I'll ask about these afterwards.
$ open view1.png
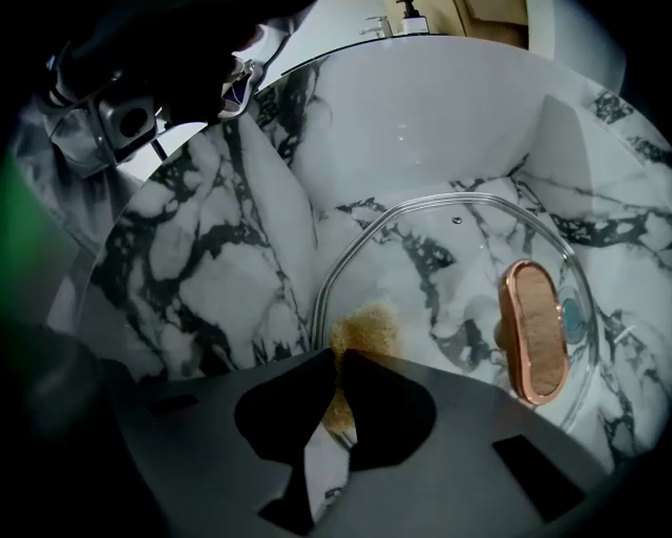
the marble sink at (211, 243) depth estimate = 7.0 cm
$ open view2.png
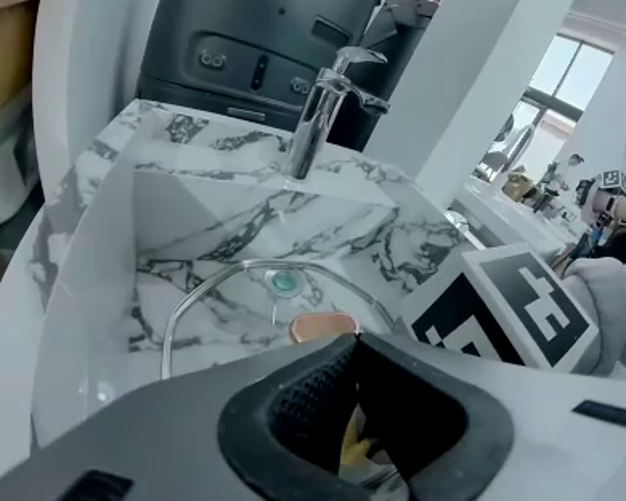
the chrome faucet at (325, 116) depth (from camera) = 27.3 cm
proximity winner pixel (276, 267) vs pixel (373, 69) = pixel (276, 267)
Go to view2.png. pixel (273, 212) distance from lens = 32.2 cm
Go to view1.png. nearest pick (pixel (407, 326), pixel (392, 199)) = pixel (407, 326)
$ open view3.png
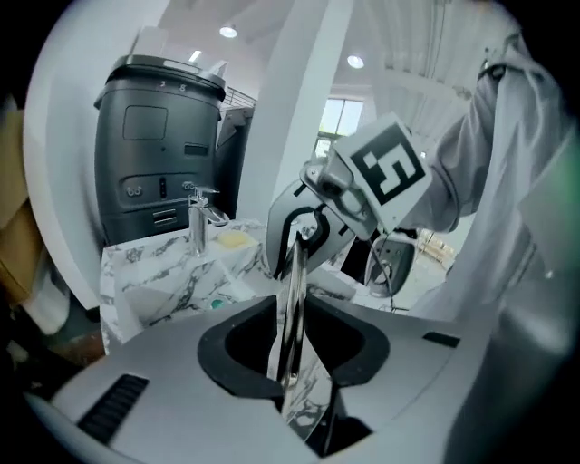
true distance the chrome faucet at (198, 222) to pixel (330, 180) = 29.0 cm
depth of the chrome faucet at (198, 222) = 27.6 cm
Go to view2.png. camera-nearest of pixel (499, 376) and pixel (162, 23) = pixel (499, 376)
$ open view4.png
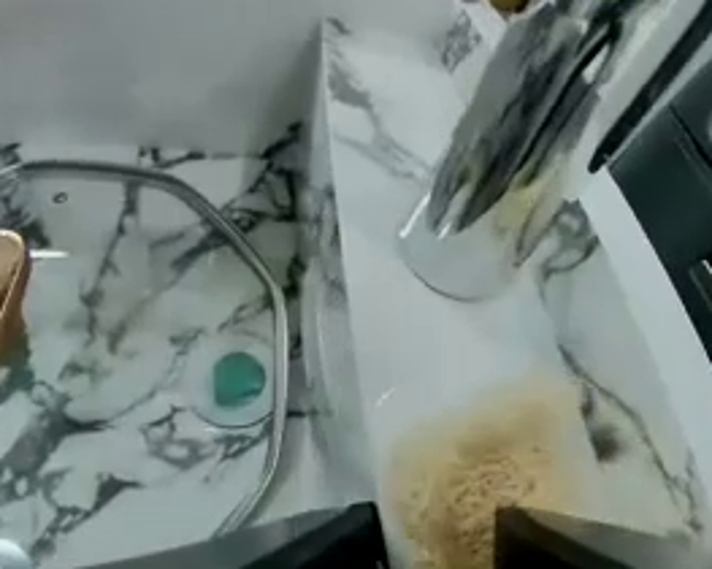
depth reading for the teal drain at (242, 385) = 24.1 cm
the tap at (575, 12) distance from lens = 7.3 cm
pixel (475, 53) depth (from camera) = 21.1 cm
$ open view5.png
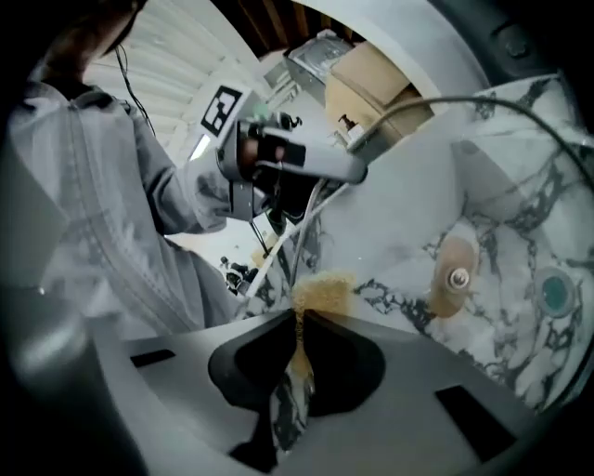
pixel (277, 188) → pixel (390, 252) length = 21.1 cm
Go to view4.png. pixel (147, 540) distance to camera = 18.1 cm
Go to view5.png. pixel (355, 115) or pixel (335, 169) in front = pixel (335, 169)
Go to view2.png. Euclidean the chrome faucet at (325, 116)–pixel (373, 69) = 82.4 cm
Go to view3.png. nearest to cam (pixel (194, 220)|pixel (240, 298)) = pixel (194, 220)
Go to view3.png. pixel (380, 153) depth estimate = 9.0 cm
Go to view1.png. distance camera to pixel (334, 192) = 19.6 cm
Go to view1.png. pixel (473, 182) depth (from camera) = 15.9 cm
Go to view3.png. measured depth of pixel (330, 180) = 10.8 cm
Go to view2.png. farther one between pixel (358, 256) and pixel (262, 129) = pixel (358, 256)
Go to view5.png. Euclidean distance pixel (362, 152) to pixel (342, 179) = 59.2 cm
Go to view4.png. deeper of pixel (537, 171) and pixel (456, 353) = pixel (456, 353)
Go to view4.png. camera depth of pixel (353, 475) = 12.7 cm
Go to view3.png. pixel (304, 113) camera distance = 45.8 cm
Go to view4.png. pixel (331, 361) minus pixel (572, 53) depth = 8.4 cm
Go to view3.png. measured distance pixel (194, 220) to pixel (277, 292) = 33.6 cm
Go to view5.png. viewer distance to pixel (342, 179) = 12.0 cm
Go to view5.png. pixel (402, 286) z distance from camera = 18.6 cm
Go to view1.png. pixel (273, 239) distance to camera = 12.1 cm
